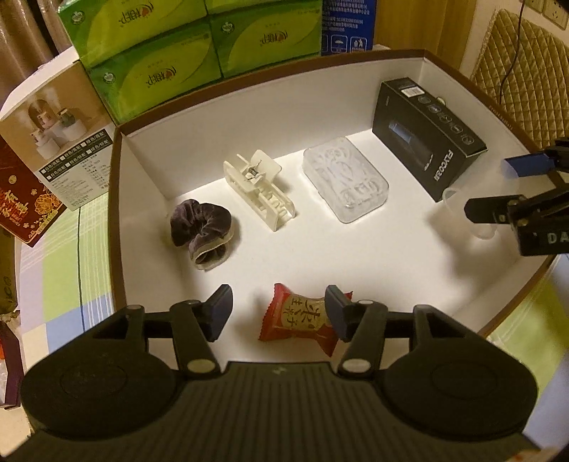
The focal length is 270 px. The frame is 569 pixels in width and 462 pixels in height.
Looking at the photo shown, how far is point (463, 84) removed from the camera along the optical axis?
0.200 metres

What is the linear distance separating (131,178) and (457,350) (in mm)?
233

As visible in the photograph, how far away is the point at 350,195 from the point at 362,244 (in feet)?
0.159

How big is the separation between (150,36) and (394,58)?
253mm

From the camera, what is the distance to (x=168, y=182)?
26.2 centimetres

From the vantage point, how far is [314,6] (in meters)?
0.224

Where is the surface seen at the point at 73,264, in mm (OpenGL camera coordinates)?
(-257, -48, -255)

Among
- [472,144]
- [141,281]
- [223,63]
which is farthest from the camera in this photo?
[223,63]

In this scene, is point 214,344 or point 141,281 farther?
point 214,344

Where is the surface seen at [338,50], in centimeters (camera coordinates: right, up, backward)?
(8.2, 24.6, -30.4)

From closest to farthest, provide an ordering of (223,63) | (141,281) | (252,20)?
(141,281), (252,20), (223,63)

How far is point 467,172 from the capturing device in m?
0.217

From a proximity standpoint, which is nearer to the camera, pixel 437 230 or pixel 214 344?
pixel 214 344

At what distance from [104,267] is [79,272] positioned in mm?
45

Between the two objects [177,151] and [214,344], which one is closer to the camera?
[214,344]

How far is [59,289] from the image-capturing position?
0.786 feet

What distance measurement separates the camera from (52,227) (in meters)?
0.285

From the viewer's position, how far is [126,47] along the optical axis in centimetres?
17.8

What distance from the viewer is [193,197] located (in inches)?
11.16

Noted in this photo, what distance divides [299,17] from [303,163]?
0.176 metres

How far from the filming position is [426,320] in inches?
3.09

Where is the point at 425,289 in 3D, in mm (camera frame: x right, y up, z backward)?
(137, -59, -217)

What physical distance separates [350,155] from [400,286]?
0.142 m
